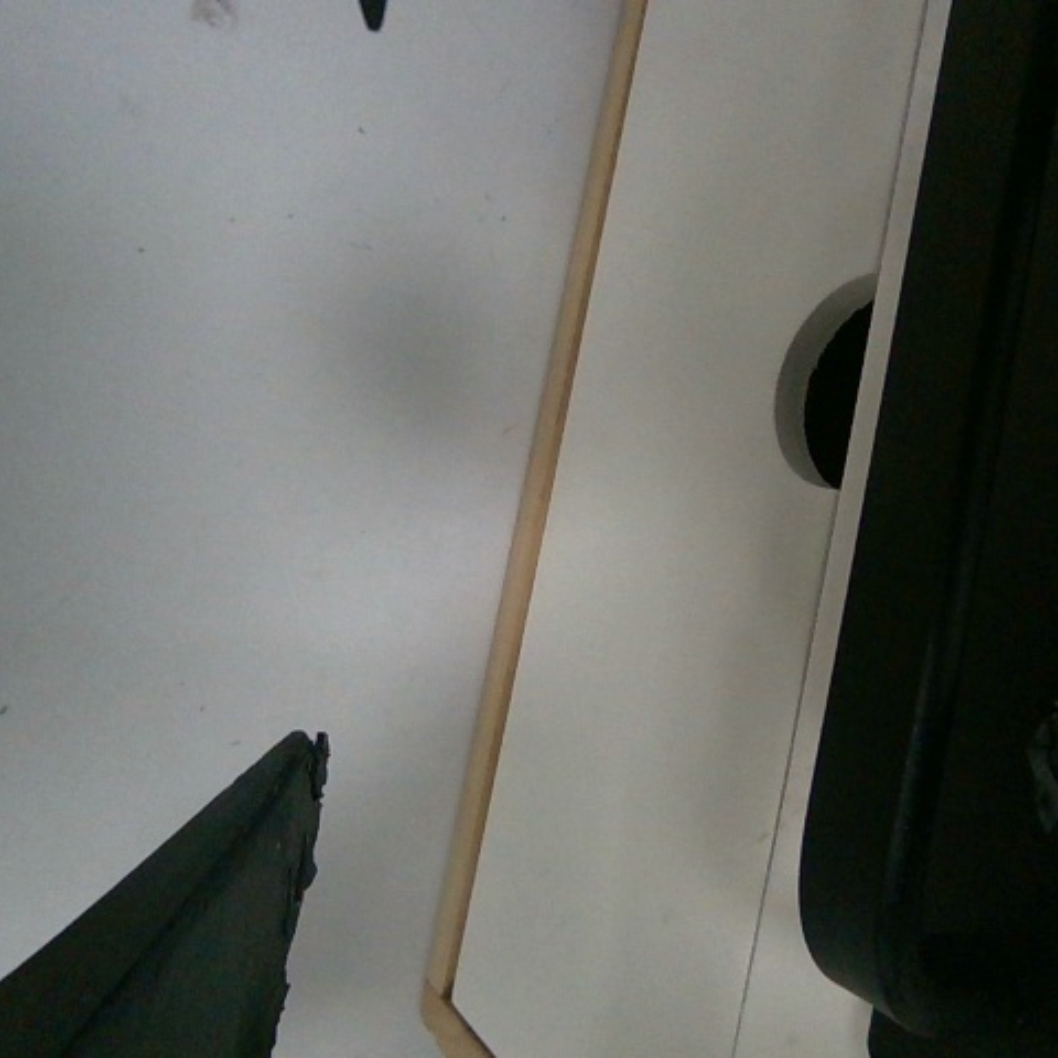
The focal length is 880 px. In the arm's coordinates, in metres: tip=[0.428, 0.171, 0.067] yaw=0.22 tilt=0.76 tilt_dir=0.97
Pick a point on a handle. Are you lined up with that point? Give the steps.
Handle: pixel (970, 552)
Going straight down, the gripper lands at: (250, 597)
Offset right in the image ≈ 0.029 m
Offset up in the image ≈ 0.022 m
Image right, in the arm's axes = (cos(yaw), sin(yaw)) = (cos(0.22), sin(0.22)) = (0.976, 0.218)
Image up, in the arm's axes = (-sin(yaw), cos(yaw)) = (-0.218, 0.976)
Move = offset right · image right + offset up · image up = 0.029 · (0.976, 0.218) + 0.022 · (-0.218, 0.976) = (0.024, 0.028) m
New position = tip + move = (0.428, 0.171) + (0.024, 0.028) = (0.452, 0.199) m
Distance to move = √(0.024² + 0.028²) = 0.037 m
Lined up (within 0.02 m)? 0.037 ≥ 0.02, so no
